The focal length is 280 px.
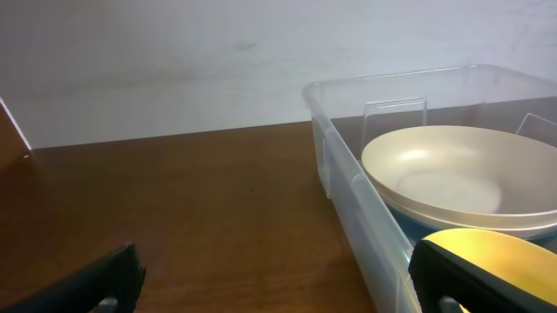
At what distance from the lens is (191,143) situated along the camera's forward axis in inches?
23.48

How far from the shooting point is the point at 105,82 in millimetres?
591

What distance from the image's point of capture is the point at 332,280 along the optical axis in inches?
11.19

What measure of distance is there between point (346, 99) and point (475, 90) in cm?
19.1

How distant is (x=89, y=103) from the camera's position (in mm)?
611

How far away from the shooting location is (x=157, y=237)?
0.361 meters

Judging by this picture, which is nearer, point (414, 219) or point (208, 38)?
point (414, 219)

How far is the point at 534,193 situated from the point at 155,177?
20.86 inches

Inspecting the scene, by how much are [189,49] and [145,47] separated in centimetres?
8.7

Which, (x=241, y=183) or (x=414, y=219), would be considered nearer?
(x=414, y=219)

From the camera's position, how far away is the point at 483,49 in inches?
22.84

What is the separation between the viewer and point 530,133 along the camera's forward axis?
0.370 metres

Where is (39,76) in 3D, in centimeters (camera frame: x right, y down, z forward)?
(-50.0, -17.0, 58.2)

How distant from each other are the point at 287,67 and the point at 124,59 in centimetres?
33.5

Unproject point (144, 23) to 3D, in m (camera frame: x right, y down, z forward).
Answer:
(-0.262, -0.262, 0.545)

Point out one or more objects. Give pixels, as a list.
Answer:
- bluish dish (402, 216)

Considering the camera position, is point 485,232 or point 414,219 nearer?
point 485,232

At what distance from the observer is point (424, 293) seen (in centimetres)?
8.8
